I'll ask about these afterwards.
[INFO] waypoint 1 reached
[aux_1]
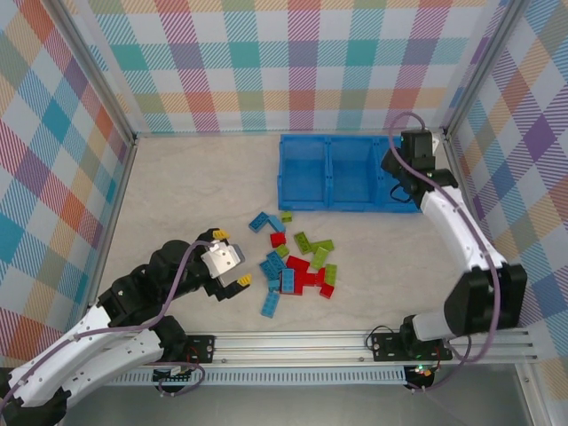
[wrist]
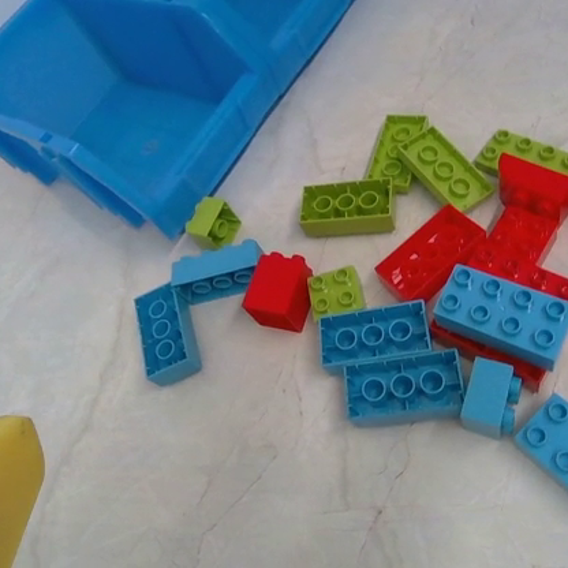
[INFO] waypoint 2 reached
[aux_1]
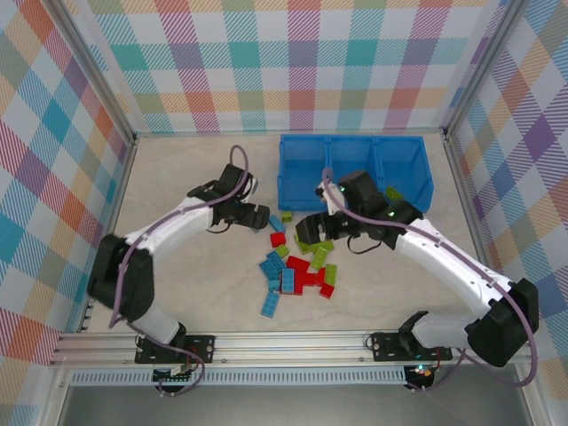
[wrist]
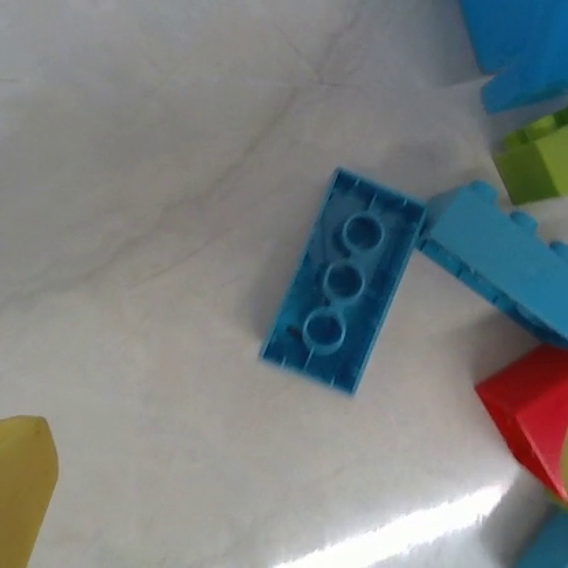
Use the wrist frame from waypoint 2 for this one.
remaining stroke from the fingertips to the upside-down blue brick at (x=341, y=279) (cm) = 7.7
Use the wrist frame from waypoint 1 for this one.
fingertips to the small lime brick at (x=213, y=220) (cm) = 30.0
